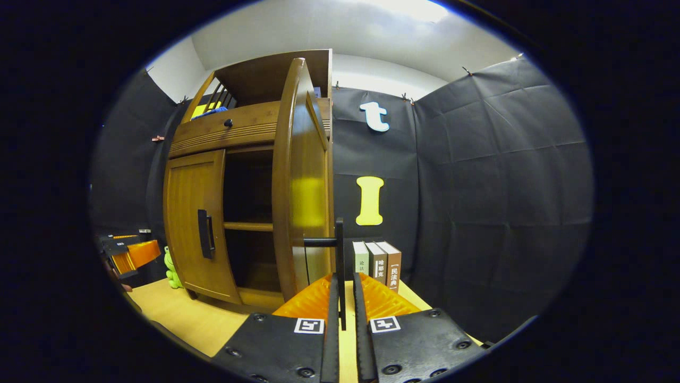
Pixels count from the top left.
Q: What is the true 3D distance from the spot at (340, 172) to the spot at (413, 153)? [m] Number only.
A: 0.54
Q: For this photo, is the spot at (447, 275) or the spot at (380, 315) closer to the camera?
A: spot at (380, 315)
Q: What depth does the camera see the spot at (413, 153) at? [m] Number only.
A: 1.07
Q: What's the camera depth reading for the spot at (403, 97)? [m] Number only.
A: 1.19
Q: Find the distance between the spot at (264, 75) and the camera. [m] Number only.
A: 0.60
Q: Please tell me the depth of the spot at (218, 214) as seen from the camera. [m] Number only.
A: 0.35
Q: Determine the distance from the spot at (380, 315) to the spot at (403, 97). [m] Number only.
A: 1.62
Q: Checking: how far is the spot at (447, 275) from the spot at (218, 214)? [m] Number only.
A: 1.09
